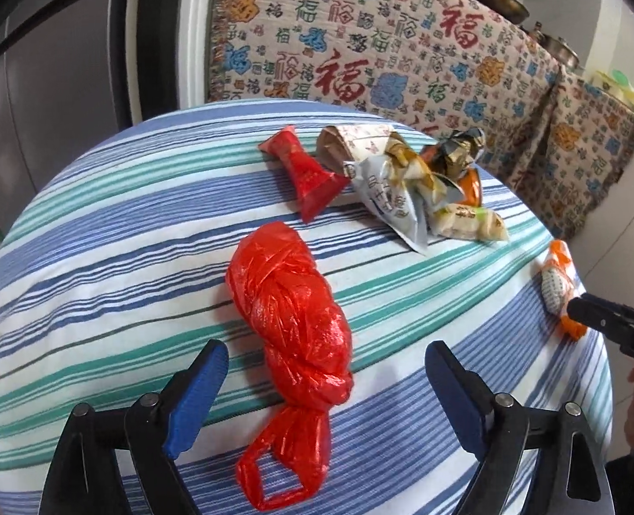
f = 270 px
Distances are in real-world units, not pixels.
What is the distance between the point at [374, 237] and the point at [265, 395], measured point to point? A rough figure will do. about 14cm
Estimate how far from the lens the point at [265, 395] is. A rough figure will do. about 12cm
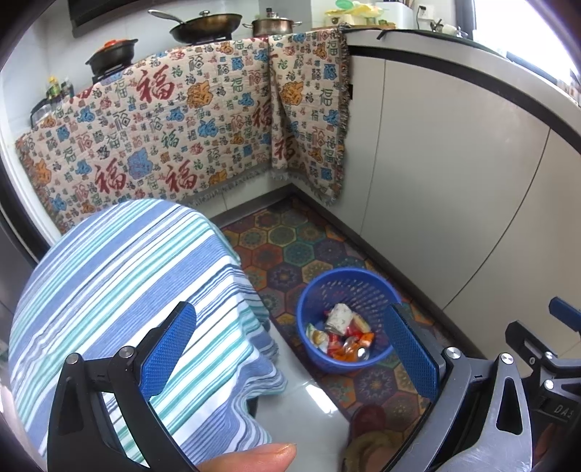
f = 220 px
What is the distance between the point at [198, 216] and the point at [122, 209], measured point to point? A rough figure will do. about 25cm
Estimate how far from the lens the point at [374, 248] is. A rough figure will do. about 83cm
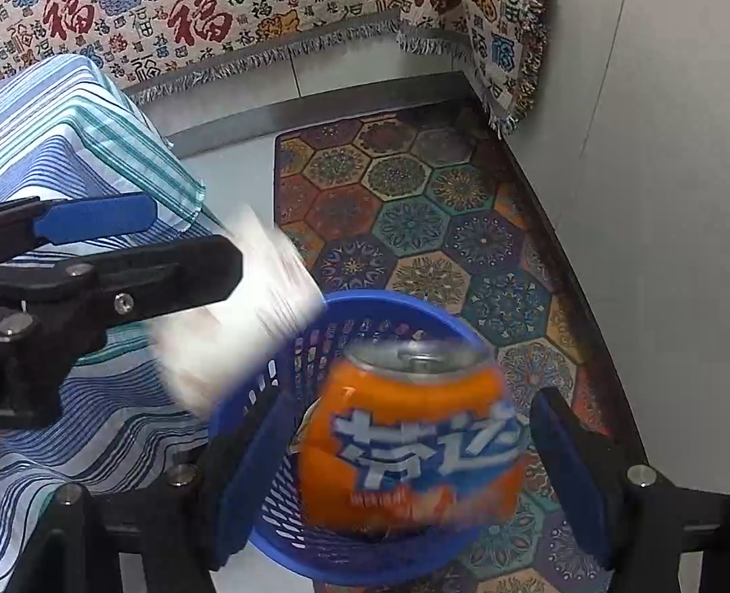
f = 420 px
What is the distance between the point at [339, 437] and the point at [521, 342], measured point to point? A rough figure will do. about 51cm
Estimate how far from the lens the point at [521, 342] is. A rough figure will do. about 60cm
